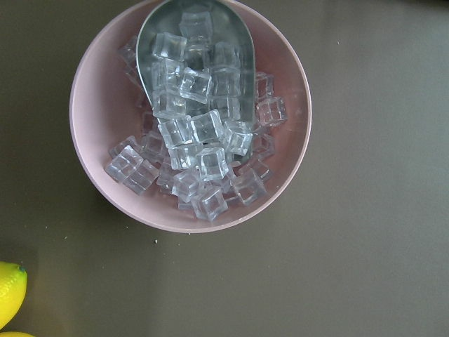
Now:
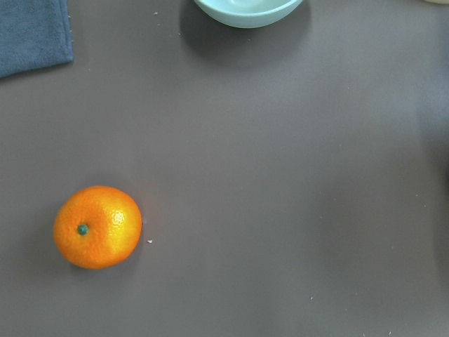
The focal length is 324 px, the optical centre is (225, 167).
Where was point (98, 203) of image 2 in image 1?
out of view
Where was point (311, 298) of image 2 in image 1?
out of view
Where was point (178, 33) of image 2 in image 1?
out of view
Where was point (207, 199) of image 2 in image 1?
out of view
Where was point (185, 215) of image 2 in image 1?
out of view
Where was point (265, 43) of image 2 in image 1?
out of view
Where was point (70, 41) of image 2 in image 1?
out of view
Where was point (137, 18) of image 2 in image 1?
out of view
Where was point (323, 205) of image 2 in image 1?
[16, 117]
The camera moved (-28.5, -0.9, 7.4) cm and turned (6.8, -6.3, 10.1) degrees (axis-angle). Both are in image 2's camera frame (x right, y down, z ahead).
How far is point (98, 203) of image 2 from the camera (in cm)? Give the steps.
In image 1: out of view, so can't triangulate
Depth ≈ 27.3 cm
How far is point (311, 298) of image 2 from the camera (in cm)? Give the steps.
In image 1: out of view, so can't triangulate
Depth ≈ 29.9 cm
